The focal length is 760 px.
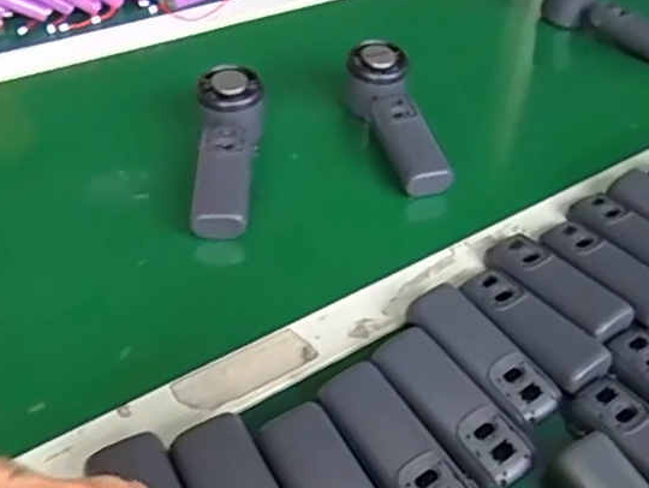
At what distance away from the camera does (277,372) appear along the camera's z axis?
0.48 m

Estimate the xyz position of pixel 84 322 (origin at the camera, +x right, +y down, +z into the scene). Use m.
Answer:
(-0.291, 0.094, 0.945)

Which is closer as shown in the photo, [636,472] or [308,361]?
[636,472]

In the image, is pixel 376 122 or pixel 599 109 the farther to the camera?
pixel 599 109

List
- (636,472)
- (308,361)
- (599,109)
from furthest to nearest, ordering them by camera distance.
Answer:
(599,109)
(308,361)
(636,472)

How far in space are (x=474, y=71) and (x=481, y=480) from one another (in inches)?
34.30

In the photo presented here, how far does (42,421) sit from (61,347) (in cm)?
9.1

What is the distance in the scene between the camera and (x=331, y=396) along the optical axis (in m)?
0.45

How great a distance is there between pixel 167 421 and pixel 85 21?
0.51 meters

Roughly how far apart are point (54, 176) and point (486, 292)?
23.59 inches

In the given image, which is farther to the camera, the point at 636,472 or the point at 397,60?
the point at 397,60

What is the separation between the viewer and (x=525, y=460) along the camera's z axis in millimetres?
429

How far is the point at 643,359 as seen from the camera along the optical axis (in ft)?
1.57

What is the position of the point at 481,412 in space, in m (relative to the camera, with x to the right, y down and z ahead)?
(0.090, 0.096, 0.446)

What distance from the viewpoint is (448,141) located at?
4.062ft

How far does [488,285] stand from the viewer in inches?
20.42

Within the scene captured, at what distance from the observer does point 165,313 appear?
93.9cm

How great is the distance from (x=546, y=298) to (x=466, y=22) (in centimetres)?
73.4

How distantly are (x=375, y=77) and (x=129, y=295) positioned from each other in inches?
17.60

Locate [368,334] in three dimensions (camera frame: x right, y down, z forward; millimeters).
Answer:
(29, 58, 502)

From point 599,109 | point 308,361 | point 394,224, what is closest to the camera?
point 308,361

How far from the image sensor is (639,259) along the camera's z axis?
1.793ft

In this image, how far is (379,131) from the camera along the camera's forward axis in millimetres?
648
